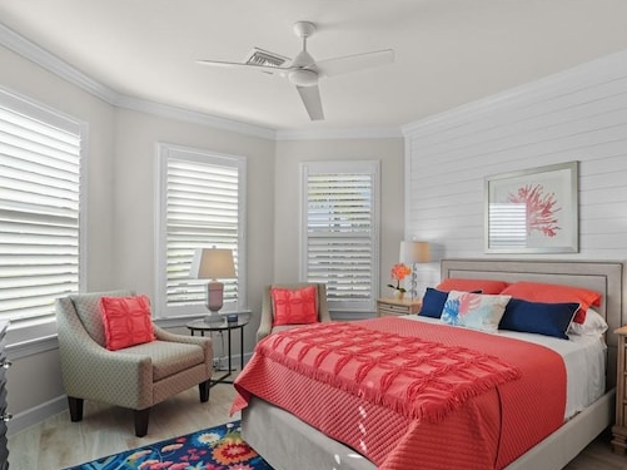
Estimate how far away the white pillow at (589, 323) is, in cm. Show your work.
Edge pixels: (569, 327), (608, 327)
Physical span ≈ 28.7 cm
Span in the image = 608 - 569 = 39 px
Focal length ≈ 400 px
Distance from the camera = focal length * physical span / span in the image = 400 * 28.7 / 39 = 294.4 cm
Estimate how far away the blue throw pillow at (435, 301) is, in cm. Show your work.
Edge pixels: (437, 288), (428, 317)
Physical span ≈ 27.5 cm
Span in the image = sqrt((437 - 428)^2 + (317 - 288)^2) = 30 px
Distance from the camera = focal length * physical span / span in the image = 400 * 27.5 / 30 = 366.7 cm
